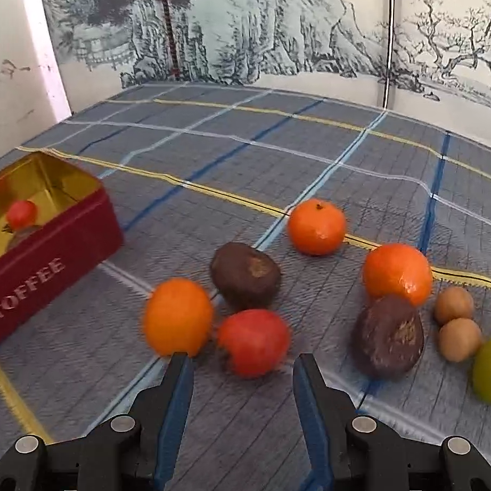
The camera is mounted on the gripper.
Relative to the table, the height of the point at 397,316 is 3 cm.
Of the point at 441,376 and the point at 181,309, the point at 441,376 is lower.
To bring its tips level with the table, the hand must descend 3 cm.
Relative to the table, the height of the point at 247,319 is 3 cm.
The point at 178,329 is 3 cm above the table.
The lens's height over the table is 15 cm.
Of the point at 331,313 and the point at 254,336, the point at 331,313 is lower.
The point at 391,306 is 3 cm above the table.
